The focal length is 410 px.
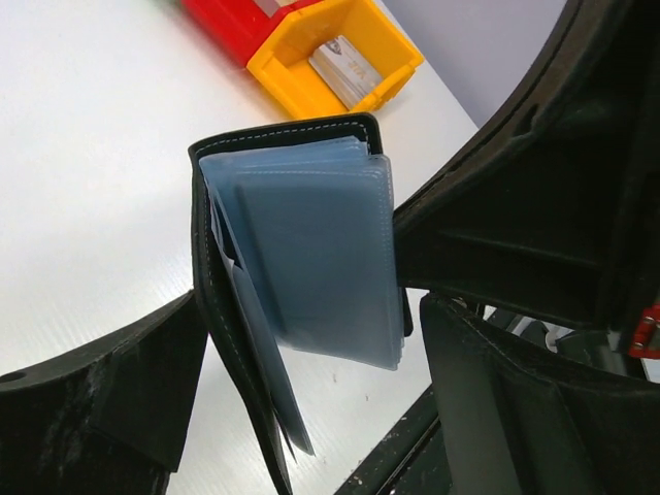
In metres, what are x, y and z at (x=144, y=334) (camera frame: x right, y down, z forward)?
(-0.046, 0.020, 0.098)

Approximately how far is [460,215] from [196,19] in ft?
1.493

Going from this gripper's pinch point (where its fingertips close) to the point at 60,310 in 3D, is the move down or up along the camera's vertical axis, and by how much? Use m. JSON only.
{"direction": "down", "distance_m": 0.023}

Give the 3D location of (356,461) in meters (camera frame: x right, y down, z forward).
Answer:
(0.020, 0.177, 0.341)

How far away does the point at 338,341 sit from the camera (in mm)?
166

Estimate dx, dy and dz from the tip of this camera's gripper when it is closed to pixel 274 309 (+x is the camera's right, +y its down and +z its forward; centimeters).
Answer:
(-1.7, 0.4, 1.3)

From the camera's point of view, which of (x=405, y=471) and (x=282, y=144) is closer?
(x=282, y=144)

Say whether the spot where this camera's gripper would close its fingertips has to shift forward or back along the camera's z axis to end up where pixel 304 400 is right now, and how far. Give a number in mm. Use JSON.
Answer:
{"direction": "forward", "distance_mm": 192}

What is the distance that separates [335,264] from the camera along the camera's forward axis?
5.70 inches

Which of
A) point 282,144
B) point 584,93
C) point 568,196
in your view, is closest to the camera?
point 584,93

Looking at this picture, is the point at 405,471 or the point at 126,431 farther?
the point at 405,471

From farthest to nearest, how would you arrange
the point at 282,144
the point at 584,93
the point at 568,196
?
1. the point at 282,144
2. the point at 568,196
3. the point at 584,93

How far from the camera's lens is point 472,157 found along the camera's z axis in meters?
0.118

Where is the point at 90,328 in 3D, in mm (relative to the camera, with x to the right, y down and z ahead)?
(-175, 55, 290)

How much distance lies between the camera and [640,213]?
94 mm

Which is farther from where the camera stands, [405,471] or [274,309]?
[405,471]

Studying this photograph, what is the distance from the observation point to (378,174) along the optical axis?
12.2 cm

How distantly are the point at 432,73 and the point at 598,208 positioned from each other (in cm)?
59.5

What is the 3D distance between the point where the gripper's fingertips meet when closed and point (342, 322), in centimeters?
1.8

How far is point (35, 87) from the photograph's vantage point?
0.339 meters

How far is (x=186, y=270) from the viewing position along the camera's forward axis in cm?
33.7

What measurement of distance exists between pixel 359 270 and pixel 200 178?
0.063m

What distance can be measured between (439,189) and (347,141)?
0.110 feet

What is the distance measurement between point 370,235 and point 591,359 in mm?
319

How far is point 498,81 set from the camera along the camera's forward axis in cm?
61.2

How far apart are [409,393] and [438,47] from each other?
0.543 m

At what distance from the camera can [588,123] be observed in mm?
89
